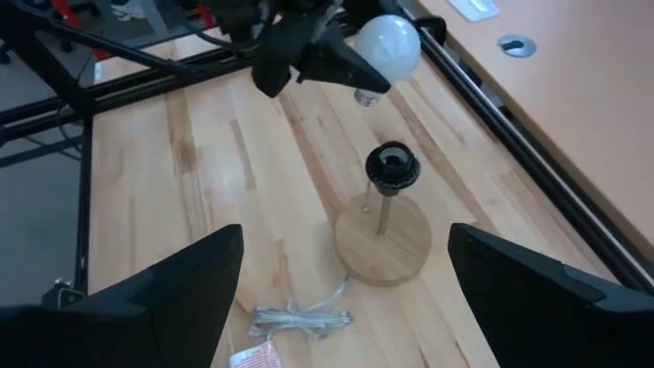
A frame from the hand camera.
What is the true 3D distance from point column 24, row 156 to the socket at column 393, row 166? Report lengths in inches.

roughly 31.0 inches

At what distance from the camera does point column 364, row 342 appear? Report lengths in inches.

roughly 17.4 inches

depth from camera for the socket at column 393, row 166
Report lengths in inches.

roughly 12.9 inches

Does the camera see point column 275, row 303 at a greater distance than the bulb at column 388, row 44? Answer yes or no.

yes

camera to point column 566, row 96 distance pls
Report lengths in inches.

roughly 24.8 inches

